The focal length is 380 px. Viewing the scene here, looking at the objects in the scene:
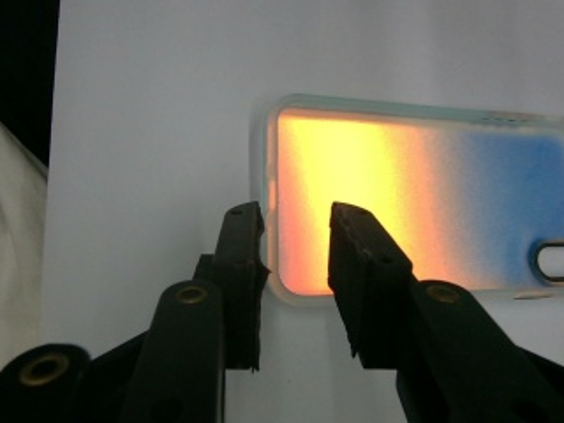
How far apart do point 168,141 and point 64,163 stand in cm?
3.6

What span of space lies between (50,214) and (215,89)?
0.237 ft

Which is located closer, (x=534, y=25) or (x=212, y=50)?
(x=212, y=50)

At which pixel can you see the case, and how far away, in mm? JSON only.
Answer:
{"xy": [437, 203], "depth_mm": 154}

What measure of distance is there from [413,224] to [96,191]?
11.7 cm

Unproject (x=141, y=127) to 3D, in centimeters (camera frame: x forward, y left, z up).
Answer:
(13.3, 5.0, 3.0)

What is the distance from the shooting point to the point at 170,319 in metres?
0.062

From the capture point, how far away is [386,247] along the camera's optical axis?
0.264 feet

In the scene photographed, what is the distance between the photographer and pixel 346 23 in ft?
0.517

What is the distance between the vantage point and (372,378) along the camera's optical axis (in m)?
0.137

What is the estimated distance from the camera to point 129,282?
12.4 centimetres

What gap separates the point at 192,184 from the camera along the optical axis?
5.28 inches

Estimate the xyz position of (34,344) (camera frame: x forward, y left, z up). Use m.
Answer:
(0.173, 0.116, -0.062)

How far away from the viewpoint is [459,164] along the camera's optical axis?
6.26 inches

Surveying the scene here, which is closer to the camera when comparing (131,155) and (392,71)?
(131,155)

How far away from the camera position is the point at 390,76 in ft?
0.519

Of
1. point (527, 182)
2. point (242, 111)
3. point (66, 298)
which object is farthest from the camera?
point (527, 182)

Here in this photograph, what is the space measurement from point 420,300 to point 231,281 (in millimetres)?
35
